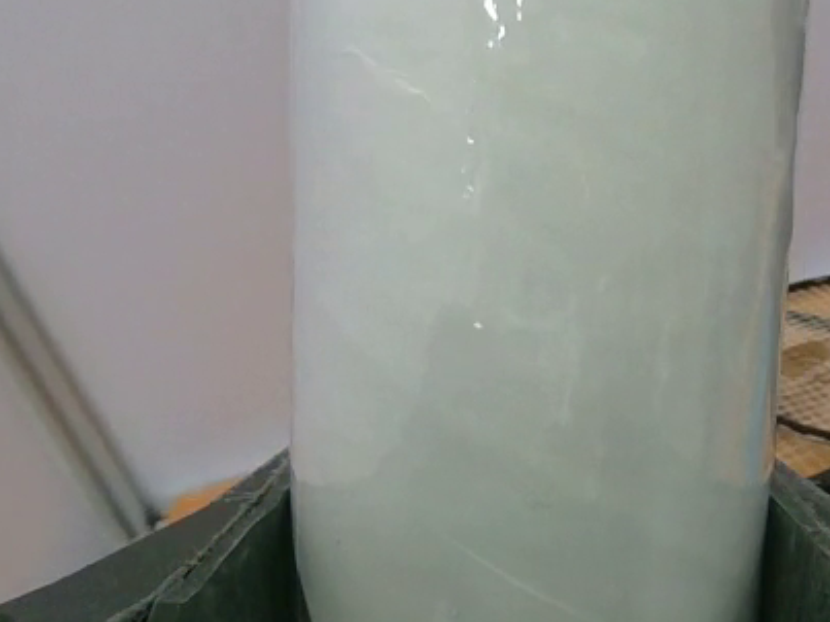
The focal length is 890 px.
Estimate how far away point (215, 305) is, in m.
0.68
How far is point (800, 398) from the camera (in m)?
0.58
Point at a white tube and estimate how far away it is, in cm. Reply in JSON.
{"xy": [550, 7], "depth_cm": 8.4}
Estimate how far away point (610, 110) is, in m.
0.09
